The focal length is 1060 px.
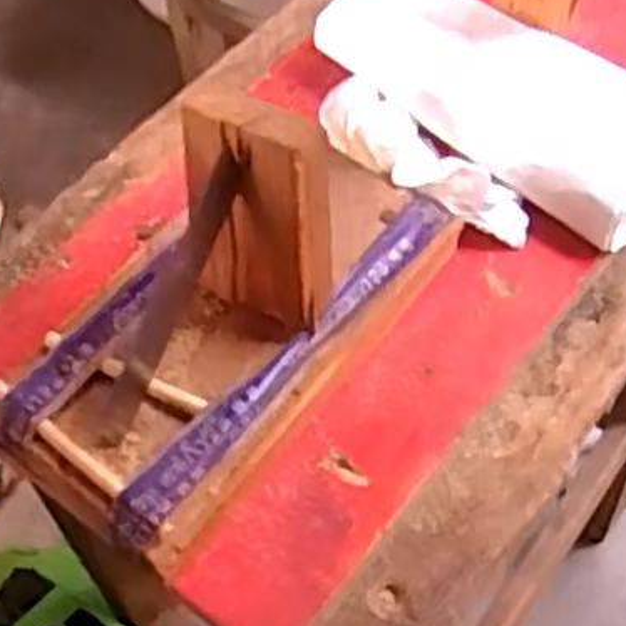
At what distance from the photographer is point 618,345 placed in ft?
1.251

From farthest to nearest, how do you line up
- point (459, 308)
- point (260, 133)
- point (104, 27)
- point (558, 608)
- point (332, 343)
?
point (104, 27), point (558, 608), point (459, 308), point (332, 343), point (260, 133)

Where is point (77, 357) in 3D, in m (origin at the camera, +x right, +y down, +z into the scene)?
(-0.077, 0.015, 0.351)

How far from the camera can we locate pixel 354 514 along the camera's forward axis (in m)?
0.339

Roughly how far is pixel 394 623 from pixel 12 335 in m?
0.170

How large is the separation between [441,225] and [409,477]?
0.094 meters

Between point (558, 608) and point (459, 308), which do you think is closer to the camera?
point (459, 308)

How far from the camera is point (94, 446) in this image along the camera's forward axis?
0.337m

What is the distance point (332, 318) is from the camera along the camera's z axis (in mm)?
356

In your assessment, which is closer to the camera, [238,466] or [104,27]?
[238,466]

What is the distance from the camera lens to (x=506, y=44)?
44.6 cm

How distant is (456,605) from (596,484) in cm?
29.6

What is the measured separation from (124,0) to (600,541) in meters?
0.775

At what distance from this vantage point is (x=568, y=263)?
1.283 feet

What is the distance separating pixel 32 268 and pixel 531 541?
31.5cm

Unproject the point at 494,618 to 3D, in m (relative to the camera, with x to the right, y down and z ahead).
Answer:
(0.098, 0.165, 0.585)

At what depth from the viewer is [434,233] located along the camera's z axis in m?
0.381

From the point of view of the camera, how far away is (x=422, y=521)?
34.8cm

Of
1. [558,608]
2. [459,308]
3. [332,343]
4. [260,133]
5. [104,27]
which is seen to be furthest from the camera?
[104,27]

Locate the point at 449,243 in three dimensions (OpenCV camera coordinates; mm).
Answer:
(49, -25, 384)

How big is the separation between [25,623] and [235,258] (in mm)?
274

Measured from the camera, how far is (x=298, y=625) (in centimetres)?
32.0

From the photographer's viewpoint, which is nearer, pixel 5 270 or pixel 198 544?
pixel 198 544
